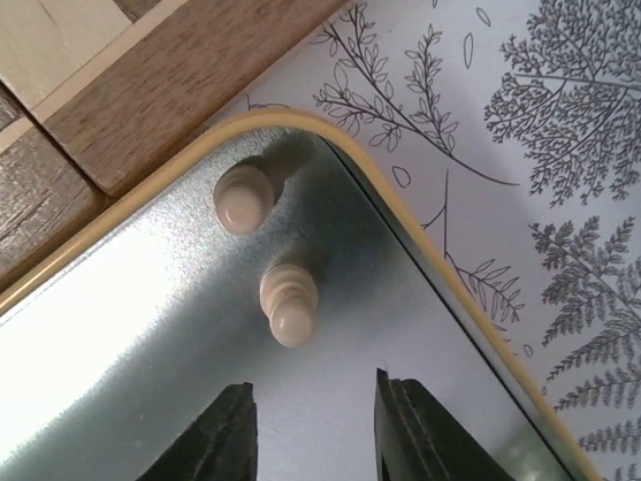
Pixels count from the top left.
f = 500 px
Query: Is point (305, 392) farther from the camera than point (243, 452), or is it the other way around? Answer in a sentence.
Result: Point (305, 392) sits farther back.
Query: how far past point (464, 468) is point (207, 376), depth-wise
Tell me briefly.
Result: Around 3.3 in deeper.
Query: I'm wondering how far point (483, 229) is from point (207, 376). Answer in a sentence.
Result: I get 3.6 in.
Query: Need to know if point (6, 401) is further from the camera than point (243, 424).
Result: yes
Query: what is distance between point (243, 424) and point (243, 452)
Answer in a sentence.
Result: The distance is about 0.2 in.
